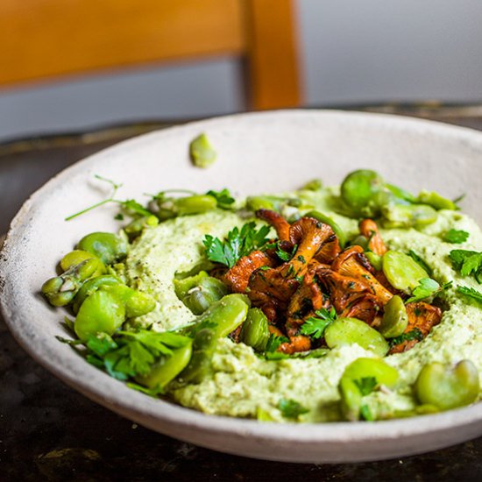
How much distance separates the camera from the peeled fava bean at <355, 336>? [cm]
Roughly 42.5cm.
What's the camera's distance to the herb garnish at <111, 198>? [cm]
Roughly 51.6cm.
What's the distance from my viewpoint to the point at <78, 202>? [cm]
That's 50.3cm.
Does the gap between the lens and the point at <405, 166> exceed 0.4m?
Yes.
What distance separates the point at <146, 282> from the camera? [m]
0.458m.
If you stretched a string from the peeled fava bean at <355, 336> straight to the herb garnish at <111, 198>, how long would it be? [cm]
Somewhere around 13.7cm.
